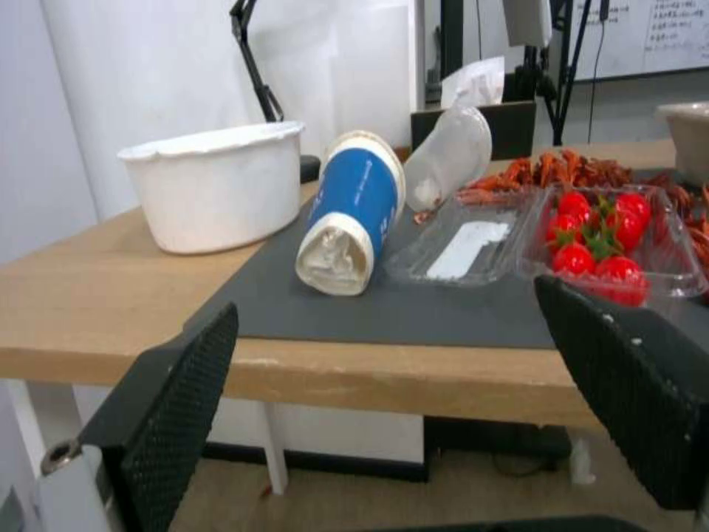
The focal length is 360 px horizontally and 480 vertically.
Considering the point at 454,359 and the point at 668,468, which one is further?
the point at 454,359

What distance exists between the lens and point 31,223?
2.791 ft

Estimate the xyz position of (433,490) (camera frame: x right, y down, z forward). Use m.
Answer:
(0.239, 0.504, 1.081)

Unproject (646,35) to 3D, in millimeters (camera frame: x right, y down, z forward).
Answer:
(1713, -1025, 2083)

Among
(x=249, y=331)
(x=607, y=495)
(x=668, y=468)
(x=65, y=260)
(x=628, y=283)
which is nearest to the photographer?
(x=668, y=468)

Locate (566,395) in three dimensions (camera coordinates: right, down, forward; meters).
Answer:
(0.115, 0.052, 0.194)

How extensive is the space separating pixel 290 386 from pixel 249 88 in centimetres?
77.1

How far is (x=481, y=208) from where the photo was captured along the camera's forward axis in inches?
16.88

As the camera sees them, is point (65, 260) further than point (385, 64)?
No

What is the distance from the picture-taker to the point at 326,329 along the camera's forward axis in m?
0.263

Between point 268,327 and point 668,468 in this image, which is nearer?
point 668,468

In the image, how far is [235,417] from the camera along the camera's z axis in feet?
4.066

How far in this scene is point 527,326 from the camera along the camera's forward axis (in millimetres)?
238

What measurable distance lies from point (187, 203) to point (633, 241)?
425mm

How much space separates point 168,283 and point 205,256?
0.061m

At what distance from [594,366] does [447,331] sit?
0.155 meters

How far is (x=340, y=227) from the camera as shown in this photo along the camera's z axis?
0.276m

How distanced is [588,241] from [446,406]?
0.561 feet

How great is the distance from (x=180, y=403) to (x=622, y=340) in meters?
0.100

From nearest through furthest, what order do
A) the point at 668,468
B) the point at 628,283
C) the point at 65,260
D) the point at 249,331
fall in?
1. the point at 668,468
2. the point at 628,283
3. the point at 249,331
4. the point at 65,260

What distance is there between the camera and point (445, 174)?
1.506 feet

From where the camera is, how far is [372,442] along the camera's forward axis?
113.4cm

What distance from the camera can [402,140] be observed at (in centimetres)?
79.3
